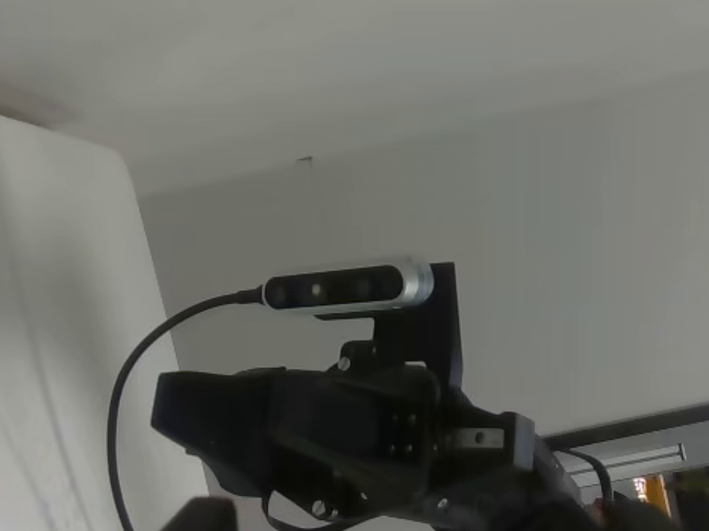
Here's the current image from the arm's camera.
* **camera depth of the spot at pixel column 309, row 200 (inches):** 37
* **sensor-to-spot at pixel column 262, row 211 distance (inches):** 37
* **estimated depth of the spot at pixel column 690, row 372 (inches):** 36
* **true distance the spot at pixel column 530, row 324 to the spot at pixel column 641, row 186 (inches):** 7
